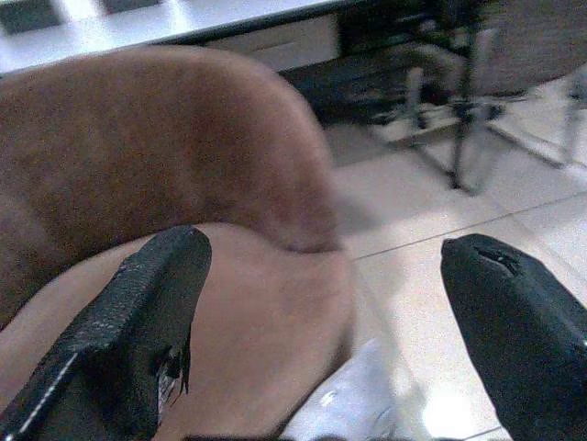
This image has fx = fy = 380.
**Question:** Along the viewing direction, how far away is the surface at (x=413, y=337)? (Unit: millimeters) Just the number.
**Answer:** 952

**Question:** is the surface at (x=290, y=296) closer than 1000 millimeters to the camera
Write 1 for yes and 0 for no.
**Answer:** 1

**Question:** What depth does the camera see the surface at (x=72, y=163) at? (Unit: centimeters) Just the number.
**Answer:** 74.0

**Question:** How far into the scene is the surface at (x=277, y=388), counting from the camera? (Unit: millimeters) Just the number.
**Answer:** 523

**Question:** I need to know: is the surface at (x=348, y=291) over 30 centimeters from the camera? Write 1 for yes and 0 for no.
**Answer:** 1

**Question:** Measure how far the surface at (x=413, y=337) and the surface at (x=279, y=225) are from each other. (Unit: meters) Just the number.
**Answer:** 0.516

